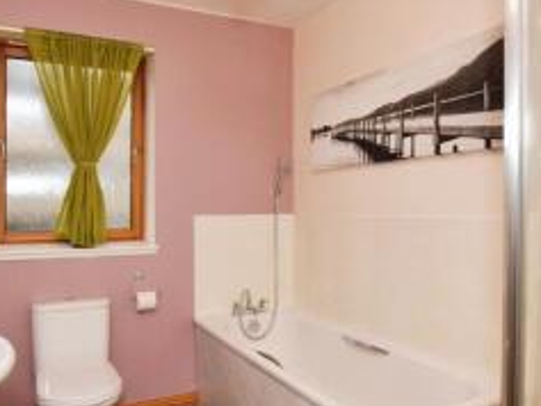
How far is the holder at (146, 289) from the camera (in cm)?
266.2
